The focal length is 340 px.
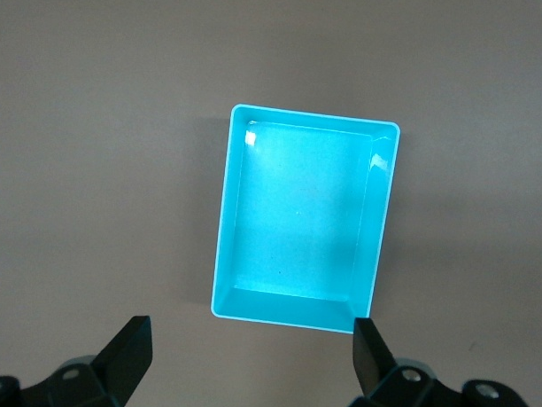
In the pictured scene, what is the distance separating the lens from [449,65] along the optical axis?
568 mm

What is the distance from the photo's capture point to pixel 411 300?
0.618 m

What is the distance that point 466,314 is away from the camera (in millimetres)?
618

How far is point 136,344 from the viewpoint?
13.8 centimetres

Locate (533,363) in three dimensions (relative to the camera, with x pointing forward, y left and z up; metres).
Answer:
(0.625, -0.488, -0.298)

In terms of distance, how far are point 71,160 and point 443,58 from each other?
2.172 ft

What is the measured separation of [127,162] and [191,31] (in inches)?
9.78

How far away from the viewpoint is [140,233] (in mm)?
618

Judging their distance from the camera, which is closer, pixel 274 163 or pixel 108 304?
pixel 274 163

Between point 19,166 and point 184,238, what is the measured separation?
1.050 feet

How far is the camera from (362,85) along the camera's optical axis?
57.7cm

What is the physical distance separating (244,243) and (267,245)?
4.1 centimetres

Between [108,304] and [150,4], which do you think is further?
[108,304]

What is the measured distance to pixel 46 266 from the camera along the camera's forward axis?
0.630 meters

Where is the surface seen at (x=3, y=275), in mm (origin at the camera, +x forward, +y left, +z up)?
(634, 496, -133)

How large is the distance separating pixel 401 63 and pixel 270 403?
2.167 ft

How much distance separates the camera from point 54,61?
0.586m

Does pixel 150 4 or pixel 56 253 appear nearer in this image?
pixel 150 4

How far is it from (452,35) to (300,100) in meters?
0.272

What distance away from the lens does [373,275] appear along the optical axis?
0.514 m

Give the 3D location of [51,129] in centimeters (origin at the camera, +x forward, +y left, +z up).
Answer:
(60.0, 38.3, 12.9)
